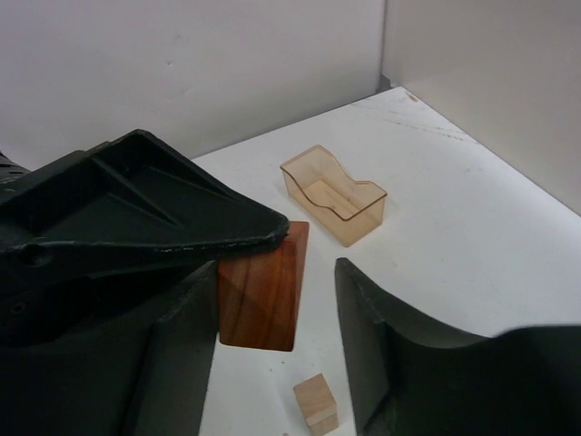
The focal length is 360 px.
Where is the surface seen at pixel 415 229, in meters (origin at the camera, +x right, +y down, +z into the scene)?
(0.182, 0.013, 0.531)

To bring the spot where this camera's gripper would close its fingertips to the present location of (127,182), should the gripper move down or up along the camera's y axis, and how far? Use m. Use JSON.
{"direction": "up", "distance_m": 0.034}

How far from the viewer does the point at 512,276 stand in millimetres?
460

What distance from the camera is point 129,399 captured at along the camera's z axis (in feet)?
0.203

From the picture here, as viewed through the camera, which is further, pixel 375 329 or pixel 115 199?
pixel 115 199

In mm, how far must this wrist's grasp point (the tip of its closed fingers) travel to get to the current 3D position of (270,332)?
28

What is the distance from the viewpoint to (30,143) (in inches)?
25.81

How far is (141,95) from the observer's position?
680 millimetres

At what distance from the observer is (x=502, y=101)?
0.562 metres

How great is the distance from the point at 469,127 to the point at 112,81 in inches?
25.80

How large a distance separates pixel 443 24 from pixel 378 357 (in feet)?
2.323

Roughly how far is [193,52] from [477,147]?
54.6 centimetres

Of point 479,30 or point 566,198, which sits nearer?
point 566,198

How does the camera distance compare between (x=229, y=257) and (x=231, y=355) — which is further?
(x=231, y=355)

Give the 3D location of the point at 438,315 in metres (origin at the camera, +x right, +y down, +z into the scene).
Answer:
(0.179, 0.117, 0.439)

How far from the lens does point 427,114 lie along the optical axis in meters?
0.718

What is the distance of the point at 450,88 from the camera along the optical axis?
66.1 cm

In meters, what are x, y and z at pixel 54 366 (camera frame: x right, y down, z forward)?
(-0.030, 0.018, 0.045)

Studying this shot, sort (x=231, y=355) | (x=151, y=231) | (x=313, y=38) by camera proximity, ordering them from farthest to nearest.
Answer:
(x=313, y=38)
(x=231, y=355)
(x=151, y=231)

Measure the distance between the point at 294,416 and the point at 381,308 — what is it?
1.154 ft

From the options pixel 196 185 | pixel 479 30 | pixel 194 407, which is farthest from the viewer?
pixel 479 30

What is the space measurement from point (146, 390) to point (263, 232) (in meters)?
0.067

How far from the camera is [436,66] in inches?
26.69

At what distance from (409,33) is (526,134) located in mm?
323

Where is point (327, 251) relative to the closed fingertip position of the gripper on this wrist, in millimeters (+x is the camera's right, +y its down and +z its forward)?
(56, 26, 378)

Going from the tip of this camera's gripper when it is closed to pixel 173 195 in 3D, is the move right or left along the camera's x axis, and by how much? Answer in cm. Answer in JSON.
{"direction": "left", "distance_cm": 4.1}

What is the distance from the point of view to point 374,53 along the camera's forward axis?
2.723 feet
